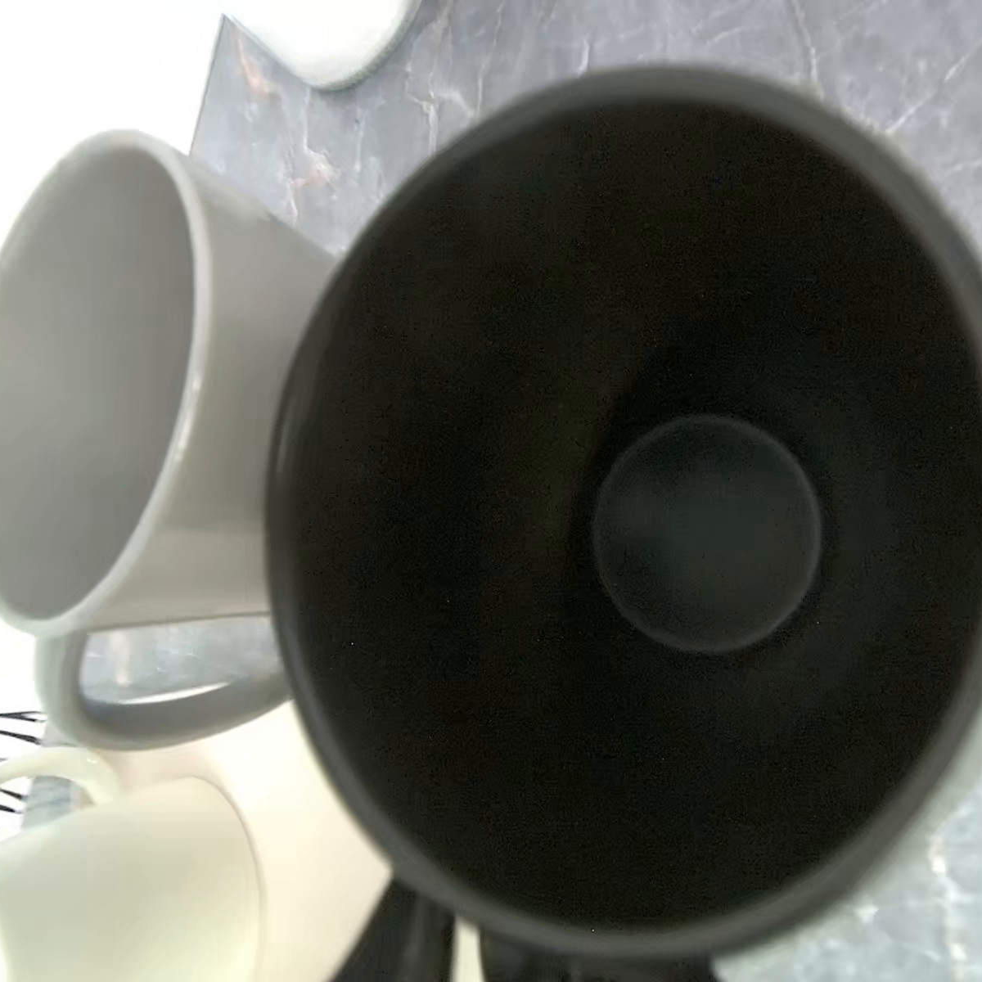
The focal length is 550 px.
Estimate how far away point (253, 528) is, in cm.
8.8
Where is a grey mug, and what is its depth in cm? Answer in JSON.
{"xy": [158, 506], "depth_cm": 7.7}
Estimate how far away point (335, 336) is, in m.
0.078
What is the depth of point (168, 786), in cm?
22.2
